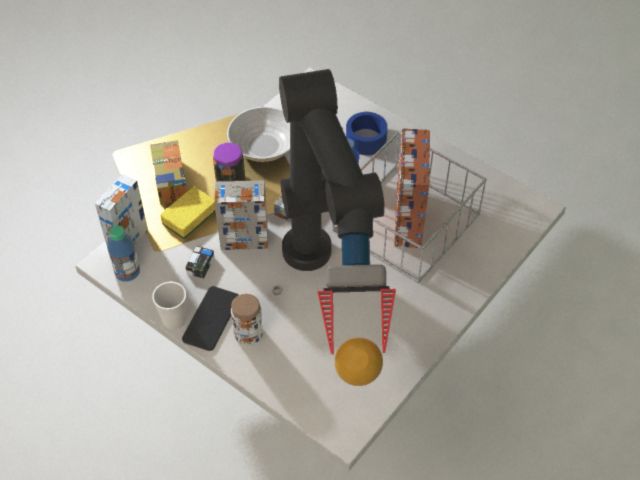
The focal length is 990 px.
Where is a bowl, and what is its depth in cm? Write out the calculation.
Location: (358, 361)
Opposite edges: (334, 361), (382, 361)
Span in pixels = 382 - 334 = 48 px
Real span ≈ 8.3 cm
Depth = focal length * real span / span in pixels = 990 * 8.3 / 48 = 171.2 cm
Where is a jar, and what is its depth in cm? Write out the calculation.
Location: (247, 319)
Opposite edges: (232, 320), (261, 318)
Span in pixels = sqrt((261 - 232)^2 + (320 - 318)^2) = 29 px
Real span ≈ 5.8 cm
Depth = focal length * real span / span in pixels = 990 * 5.8 / 29 = 198.0 cm
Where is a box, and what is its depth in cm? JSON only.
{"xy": [122, 209], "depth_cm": 208.8}
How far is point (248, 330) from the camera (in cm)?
199.2
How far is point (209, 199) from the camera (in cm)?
223.9
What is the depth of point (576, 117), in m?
3.41
